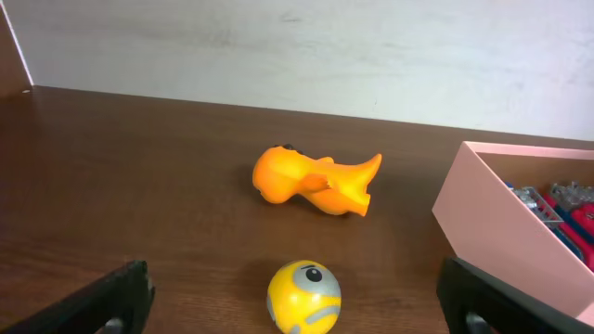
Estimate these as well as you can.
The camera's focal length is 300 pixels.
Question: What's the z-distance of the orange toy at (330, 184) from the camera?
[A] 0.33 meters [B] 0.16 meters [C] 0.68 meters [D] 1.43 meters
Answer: A

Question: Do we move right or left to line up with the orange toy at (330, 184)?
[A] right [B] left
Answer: A

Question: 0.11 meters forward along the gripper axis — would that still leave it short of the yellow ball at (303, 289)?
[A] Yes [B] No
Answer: B

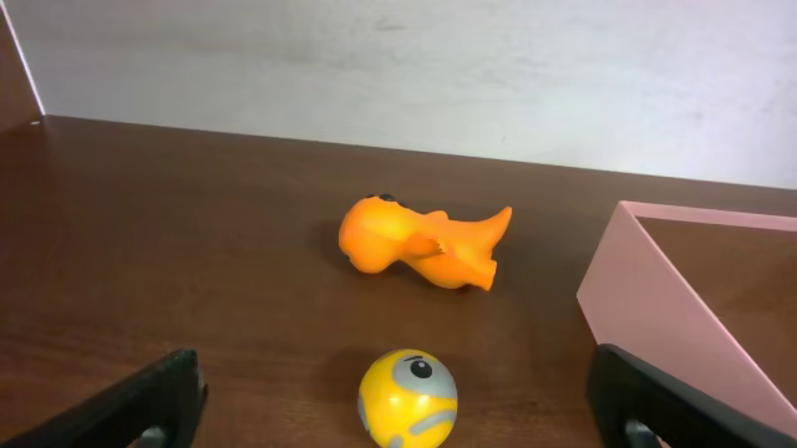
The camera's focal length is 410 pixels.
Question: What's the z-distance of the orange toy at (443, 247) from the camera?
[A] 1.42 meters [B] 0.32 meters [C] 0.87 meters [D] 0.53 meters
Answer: B

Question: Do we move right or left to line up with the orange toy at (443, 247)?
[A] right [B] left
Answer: A

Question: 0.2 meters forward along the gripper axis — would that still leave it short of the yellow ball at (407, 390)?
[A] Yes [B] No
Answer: B

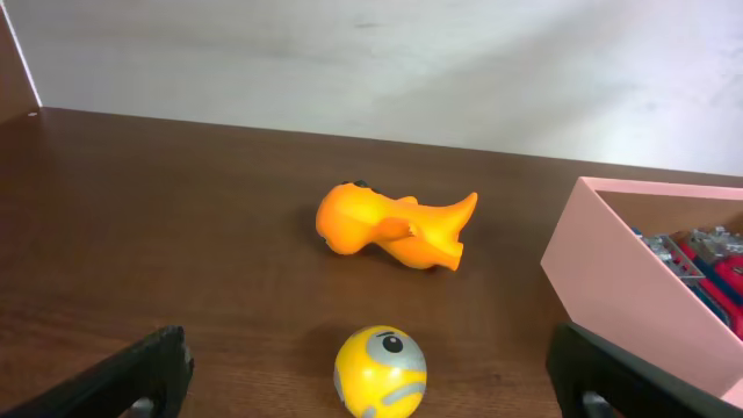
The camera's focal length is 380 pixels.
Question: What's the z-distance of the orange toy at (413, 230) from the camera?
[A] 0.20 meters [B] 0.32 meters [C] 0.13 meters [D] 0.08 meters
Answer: B

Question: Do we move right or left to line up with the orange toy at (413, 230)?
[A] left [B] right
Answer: B

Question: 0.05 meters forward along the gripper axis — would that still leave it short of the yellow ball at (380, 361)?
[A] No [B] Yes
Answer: B

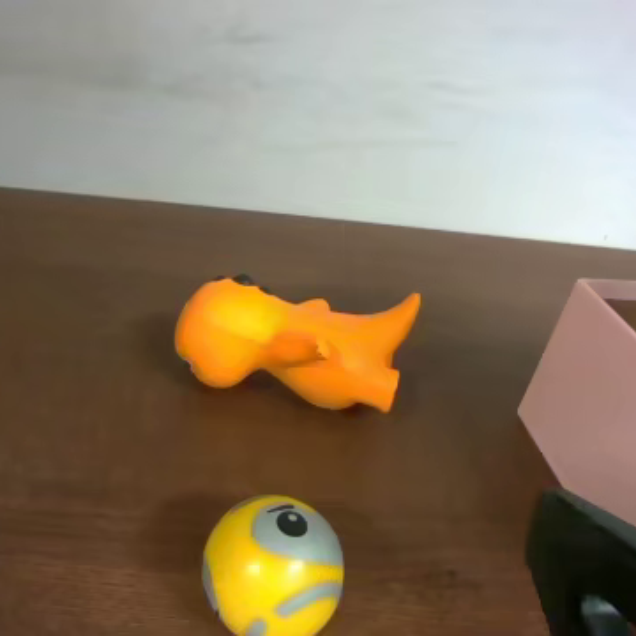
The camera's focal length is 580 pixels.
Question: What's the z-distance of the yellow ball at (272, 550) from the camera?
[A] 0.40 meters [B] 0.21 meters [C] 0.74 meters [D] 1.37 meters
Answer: B

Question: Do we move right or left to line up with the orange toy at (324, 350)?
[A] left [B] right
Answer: B

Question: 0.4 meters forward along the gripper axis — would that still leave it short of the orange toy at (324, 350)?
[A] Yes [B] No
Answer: B

